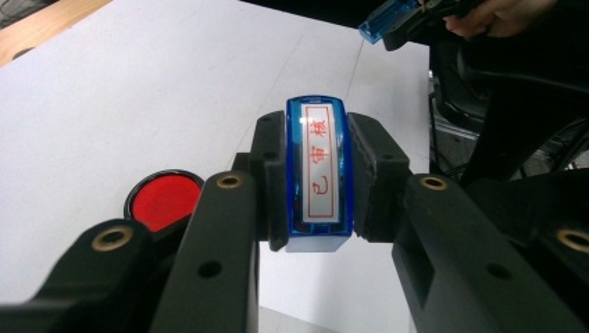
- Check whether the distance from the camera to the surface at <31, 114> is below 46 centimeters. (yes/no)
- yes
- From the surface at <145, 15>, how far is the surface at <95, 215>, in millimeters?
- It's about 341 millimeters.
